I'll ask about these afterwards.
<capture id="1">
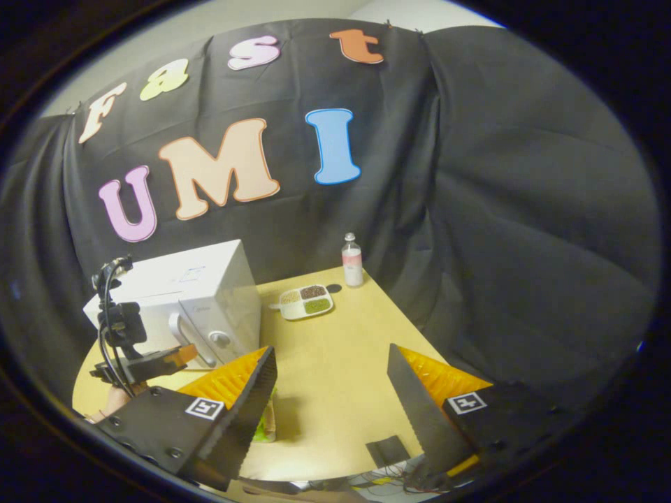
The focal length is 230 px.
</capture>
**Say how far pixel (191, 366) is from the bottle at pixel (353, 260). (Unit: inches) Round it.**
23

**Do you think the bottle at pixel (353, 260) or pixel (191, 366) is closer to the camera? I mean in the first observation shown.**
pixel (191, 366)

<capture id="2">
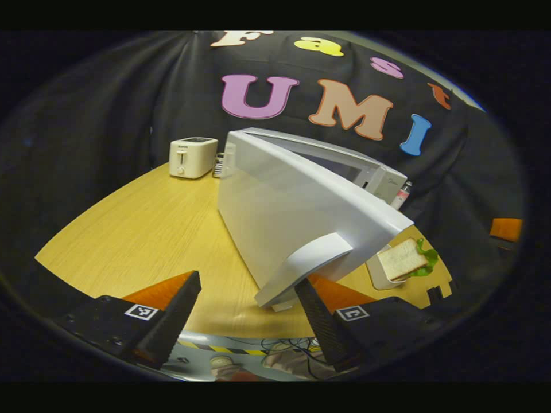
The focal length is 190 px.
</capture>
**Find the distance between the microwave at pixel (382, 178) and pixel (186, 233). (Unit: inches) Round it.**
17

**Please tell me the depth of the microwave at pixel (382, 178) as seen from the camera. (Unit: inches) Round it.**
14

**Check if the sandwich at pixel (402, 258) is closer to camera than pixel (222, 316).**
no

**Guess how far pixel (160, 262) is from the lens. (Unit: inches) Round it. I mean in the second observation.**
10

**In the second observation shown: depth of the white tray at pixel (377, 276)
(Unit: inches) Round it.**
12

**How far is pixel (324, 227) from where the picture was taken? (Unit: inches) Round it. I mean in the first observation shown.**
30

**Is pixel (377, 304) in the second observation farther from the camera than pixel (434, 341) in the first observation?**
no

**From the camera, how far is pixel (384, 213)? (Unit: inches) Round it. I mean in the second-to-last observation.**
32

